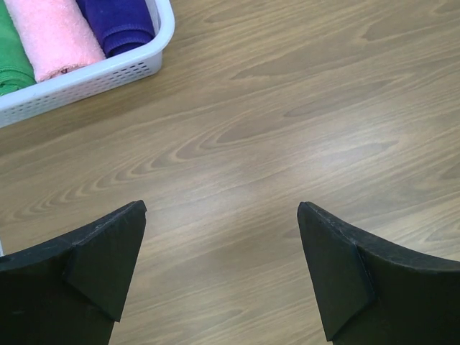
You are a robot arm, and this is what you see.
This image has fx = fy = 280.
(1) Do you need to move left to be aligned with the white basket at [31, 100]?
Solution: yes
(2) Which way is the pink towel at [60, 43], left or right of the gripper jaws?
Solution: left
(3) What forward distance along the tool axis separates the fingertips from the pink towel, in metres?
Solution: 0.223m
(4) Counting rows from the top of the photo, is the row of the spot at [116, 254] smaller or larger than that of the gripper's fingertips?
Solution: larger
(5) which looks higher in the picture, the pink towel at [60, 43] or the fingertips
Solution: the pink towel at [60, 43]
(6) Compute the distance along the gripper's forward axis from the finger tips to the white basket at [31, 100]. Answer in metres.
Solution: 0.155m
